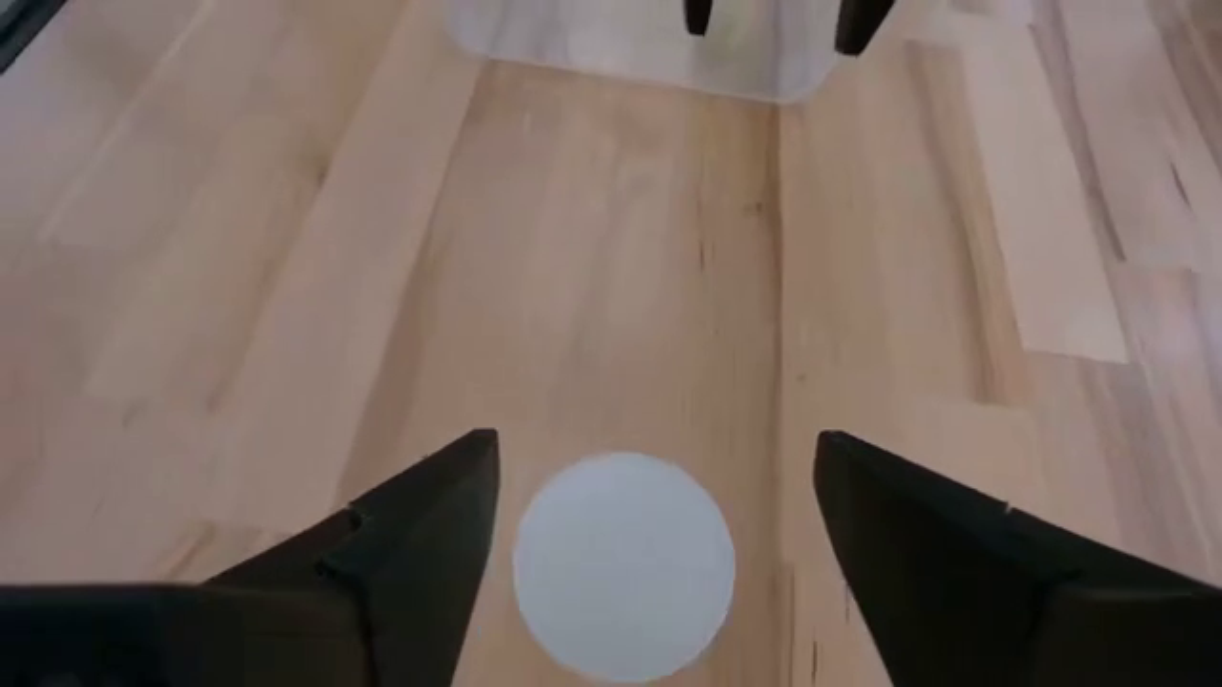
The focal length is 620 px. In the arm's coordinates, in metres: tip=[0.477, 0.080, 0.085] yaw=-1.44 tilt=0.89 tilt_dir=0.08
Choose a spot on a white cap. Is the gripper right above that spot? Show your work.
White cap: pixel (625, 562)
Going straight down, the gripper lands at: (649, 495)
Offset right in the image ≈ -0.006 m
Offset up in the image ≈ -0.013 m
Image right, in the arm's axes = (cos(yaw), sin(yaw)) = (cos(-1.44), sin(-1.44)) = (0.130, -0.991)
Image up, in the arm's axes = (-sin(yaw), cos(yaw)) = (0.991, 0.130)
Move = offset right × image right + offset up × image up = -0.006 × (0.130, -0.991) + (-0.013) × (0.991, 0.130) = (-0.014, 0.004) m
New position = tip + move = (0.477, 0.080) + (-0.014, 0.004) = (0.463, 0.084) m
Length of the move = √((-0.014)² + 0.004²) = 0.015 m
Lined up (within 0.02 m)? 0.015 < 0.02, so yes
